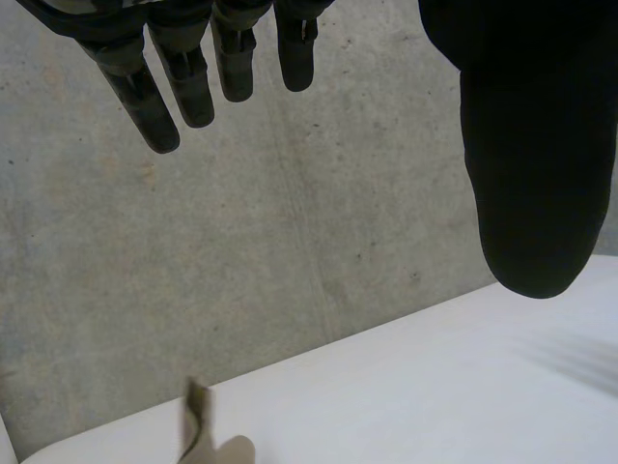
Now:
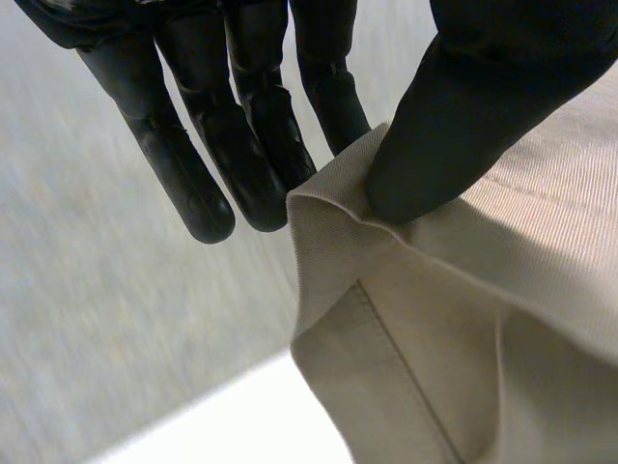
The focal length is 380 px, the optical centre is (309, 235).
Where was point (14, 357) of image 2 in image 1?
[61, 307]
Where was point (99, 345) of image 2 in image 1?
[136, 311]
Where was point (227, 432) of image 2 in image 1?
[242, 414]
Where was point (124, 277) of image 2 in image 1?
[169, 251]
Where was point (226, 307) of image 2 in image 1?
[258, 296]
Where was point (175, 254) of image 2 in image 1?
[219, 237]
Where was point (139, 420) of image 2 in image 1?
[160, 390]
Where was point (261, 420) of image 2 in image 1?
[277, 408]
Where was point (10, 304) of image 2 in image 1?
[66, 257]
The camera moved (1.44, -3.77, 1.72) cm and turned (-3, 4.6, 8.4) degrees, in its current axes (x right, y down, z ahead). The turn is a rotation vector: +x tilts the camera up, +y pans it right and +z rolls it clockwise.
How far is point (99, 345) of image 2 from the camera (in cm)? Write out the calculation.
Same point in image 1: (136, 311)
Lens distortion: small
Without the rotation = (136, 311) rotated by (3, -4.6, -8.4) degrees = (112, 320)
Parallax in y = 320 − 345 = -25 px
Pixels from centre = 320 − 235 = 85 px
Depth = (focal length × move down − pixels from centre × move ahead) ÷ parallax = (380 × (-3.77) − 85 × 1.72) ÷ (-25) = (-1432.6 − 146.2) ÷ (-25) = -1578.8 ÷ (-25) = 63.2 cm
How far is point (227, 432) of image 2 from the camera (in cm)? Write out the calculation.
Same point in image 1: (242, 414)
Lens distortion: small
Without the rotation = (242, 414) rotated by (3, -4.6, -8.4) degrees = (238, 403)
Parallax in y = 403 − 432 = -29 px
Pixels from centre = 403 − 235 = 168 px
Depth = (focal length × move down − pixels from centre × move ahead) ÷ parallax = (380 × (-3.77) − 168 × 1.72) ÷ (-29) = (-1432.6 − 288.96) ÷ (-29) = -1721.56 ÷ (-29) = 59.4 cm
